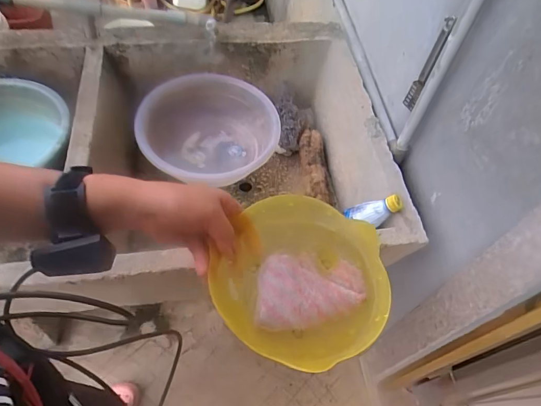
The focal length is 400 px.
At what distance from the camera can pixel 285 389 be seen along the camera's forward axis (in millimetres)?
1260

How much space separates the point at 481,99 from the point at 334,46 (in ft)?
1.828

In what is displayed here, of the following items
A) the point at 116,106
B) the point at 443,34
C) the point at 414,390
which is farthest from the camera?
the point at 414,390

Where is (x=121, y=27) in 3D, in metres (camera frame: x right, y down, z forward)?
(-0.370, -0.434, 0.983)

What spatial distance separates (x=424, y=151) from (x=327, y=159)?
0.948 ft

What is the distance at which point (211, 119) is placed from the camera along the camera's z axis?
1172 millimetres

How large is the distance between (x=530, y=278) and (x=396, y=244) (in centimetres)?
21.6

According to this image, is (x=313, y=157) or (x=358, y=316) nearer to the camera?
(x=358, y=316)

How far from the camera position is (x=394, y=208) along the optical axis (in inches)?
29.19

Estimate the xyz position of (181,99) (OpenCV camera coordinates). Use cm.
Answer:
(-26.2, -30.3, 116.2)

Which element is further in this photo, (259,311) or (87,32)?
(87,32)

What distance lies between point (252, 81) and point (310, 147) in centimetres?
26.9

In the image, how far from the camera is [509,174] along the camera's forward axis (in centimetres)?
60.4

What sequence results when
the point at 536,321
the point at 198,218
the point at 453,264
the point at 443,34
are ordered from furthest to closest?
the point at 453,264
the point at 443,34
the point at 536,321
the point at 198,218

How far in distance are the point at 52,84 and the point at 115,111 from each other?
15.6 centimetres

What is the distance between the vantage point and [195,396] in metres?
1.240

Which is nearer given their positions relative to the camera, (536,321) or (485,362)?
(536,321)

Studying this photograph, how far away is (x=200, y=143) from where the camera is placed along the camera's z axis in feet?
3.607

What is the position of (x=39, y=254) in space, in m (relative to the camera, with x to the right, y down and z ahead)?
(-0.218, 0.049, 0.375)

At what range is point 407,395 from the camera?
1.206 metres

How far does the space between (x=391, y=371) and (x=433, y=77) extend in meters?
0.763

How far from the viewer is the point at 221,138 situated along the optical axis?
1.098 m

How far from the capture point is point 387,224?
75.2 centimetres
